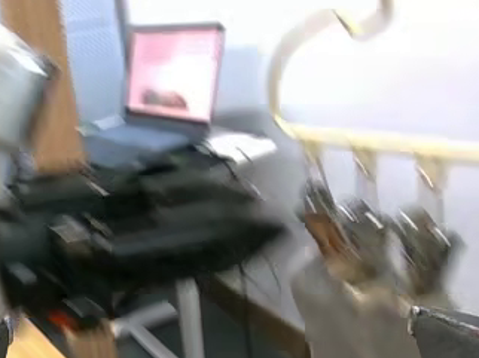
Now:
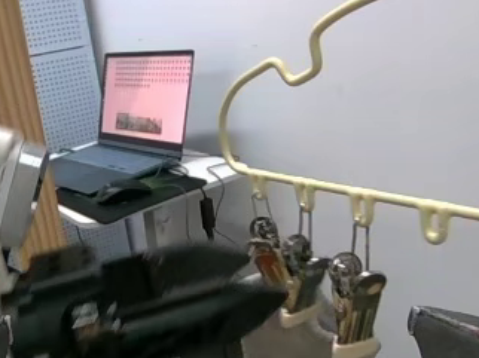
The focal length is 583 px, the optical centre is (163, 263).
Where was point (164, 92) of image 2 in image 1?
[191, 67]
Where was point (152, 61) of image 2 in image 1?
[180, 35]
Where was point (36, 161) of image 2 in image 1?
moved
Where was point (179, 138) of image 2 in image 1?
[206, 115]
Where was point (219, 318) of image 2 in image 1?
moved
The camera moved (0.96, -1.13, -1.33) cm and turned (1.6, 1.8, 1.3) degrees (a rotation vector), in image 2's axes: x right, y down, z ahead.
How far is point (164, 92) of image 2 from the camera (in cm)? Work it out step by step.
In image 1: (191, 67)
Lens distortion: small
Without the rotation = (191, 67) rotated by (-1.6, -1.8, -1.3) degrees = (168, 85)
Disparity in y = 85 - 92 = -7 px, too small to triangulate
Depth ≈ 135.3 cm
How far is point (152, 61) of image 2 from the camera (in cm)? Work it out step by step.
In image 1: (180, 35)
Lens distortion: small
Without the rotation = (180, 35) rotated by (-1.6, -1.8, -1.3) degrees = (157, 54)
Disparity in y = 54 - 61 = -7 px, too small to triangulate
Depth ≈ 139.5 cm
